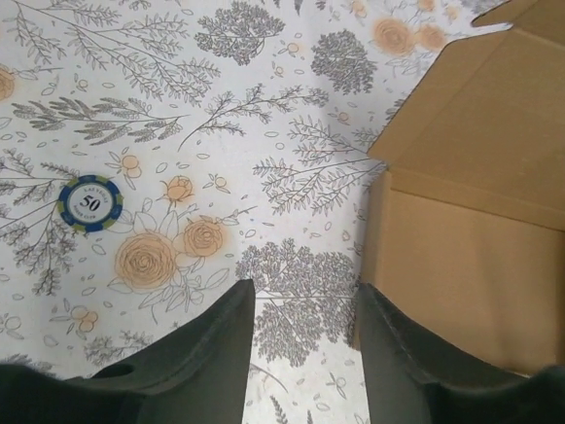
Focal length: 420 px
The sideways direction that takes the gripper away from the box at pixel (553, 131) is left.
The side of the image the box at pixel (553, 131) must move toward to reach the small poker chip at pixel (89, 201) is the left.
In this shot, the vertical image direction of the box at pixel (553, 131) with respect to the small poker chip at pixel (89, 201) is up.
